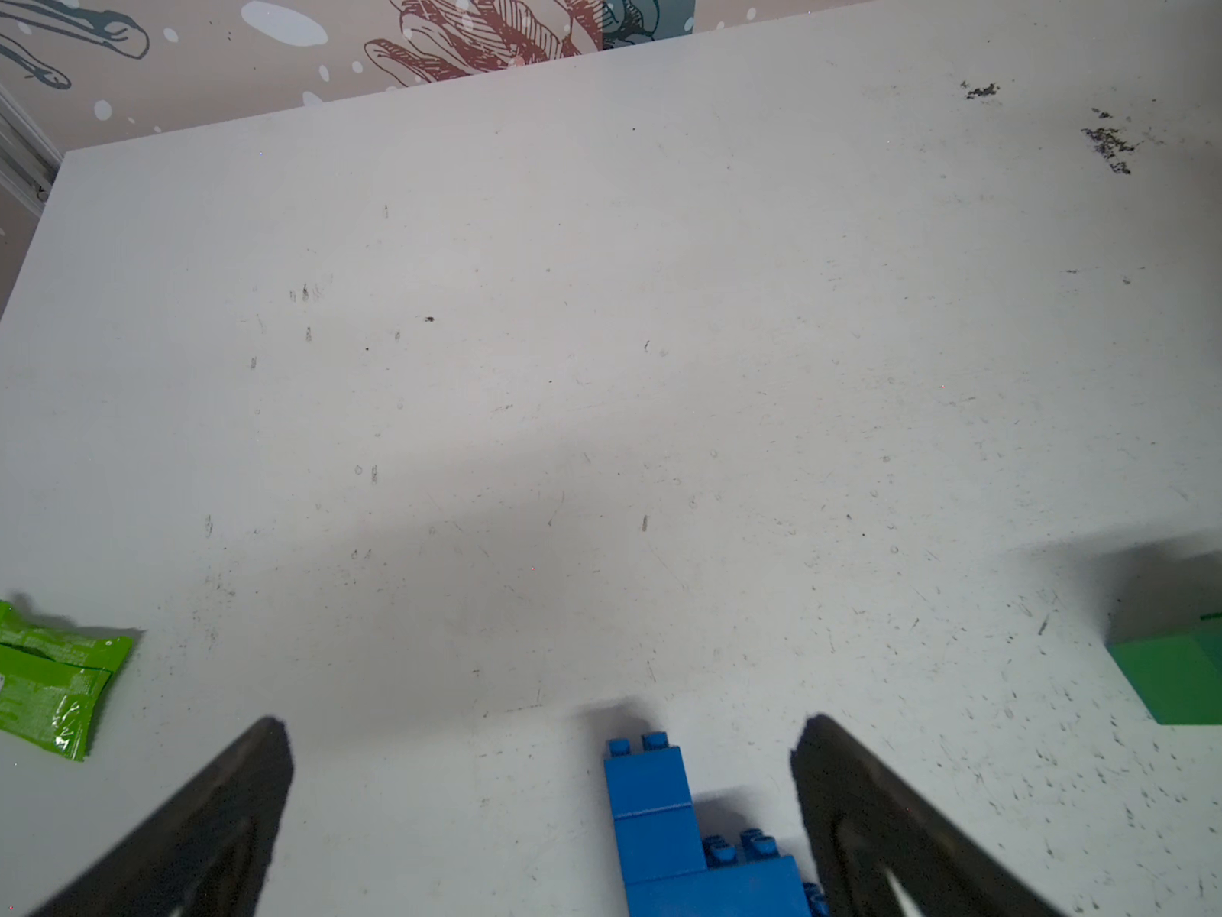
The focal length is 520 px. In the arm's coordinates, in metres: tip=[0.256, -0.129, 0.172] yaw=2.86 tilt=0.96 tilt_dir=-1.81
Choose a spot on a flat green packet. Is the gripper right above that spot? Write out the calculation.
Flat green packet: pixel (30, 682)
Where the gripper would land: (557, 742)
Gap right in the picture ≈ -0.259 m
Gap up in the picture ≈ 0.025 m
Picture right, in the arm's axes = (cos(yaw), sin(yaw)) = (cos(2.86), sin(2.86)) = (-0.961, 0.278)
Picture up, in the arm's axes = (-sin(yaw), cos(yaw)) = (-0.278, -0.961)
Move = gap right * picture right + gap up * picture up = -0.259 * (-0.961, 0.278) + 0.025 * (-0.278, -0.961) = (0.242, -0.096) m
New position = tip + move = (0.256, -0.129) + (0.242, -0.096) = (0.498, -0.225) m
Distance to move = sqrt(0.242^2 + (-0.096)^2) = 0.260 m
Lined up (within 0.02 m)? 0.260 >= 0.02, so no
